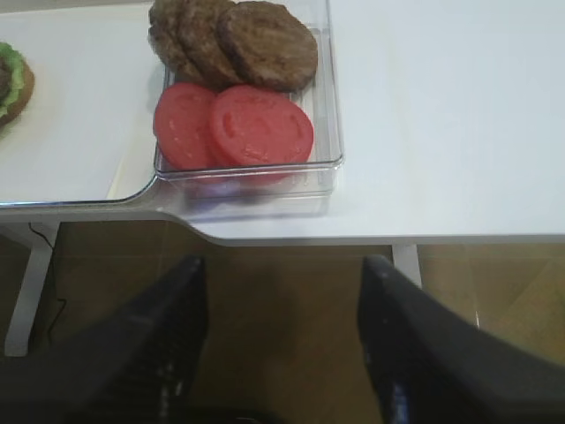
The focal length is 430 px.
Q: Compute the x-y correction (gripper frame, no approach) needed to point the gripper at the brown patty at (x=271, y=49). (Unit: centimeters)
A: 0.9 centimeters left; 5.2 centimeters up
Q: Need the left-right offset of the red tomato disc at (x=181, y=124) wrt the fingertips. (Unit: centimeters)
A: 7.4 centimeters left
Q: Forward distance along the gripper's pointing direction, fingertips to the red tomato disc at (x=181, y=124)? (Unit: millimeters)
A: 211 millimeters
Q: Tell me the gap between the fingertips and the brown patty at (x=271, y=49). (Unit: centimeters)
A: 27.6 centimeters
